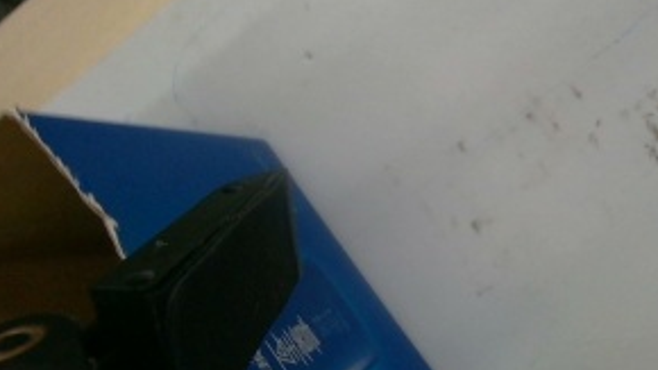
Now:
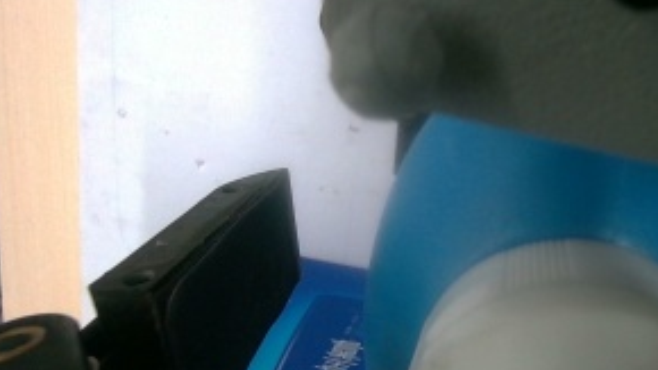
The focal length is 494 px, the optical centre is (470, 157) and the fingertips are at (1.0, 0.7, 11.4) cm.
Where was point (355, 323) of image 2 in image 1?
[328, 314]
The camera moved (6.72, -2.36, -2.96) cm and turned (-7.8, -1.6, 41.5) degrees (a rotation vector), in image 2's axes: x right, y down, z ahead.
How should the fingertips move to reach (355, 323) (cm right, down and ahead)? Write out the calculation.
In image 1: (328, 314)
Lens distortion: small
Corrected for the turn = (328, 314) rotated by (7.8, 1.6, -41.5) degrees = (458, 294)
Parallax in x = 458 - 355 = 103 px
Pixels from centre = 458 - 470 = -12 px
Depth = (focal length · move right - pixels from centre · move ahead) / parallax = (494 · 6.72 - (-12) · (-2.96)) / 103 = (3319.68 - 35.52) / 103 = 3284.16 / 103 = 31.9 cm
Right of the camera = (x - centre x) · depth / focal length = (355 - 470) · 31.9 / 494 = -7.4 cm
Down from the camera = (y - centre y) · depth / focal length = (323 - 157) · 31.9 / 494 = 10.7 cm
Offset = (right, down, depth) - fingertips = (-7.4, 10.7, 31.9) - (1.0, 0.7, 11.4) = (-8.4, 10.0, 20.5) cm
Between the fingers? no
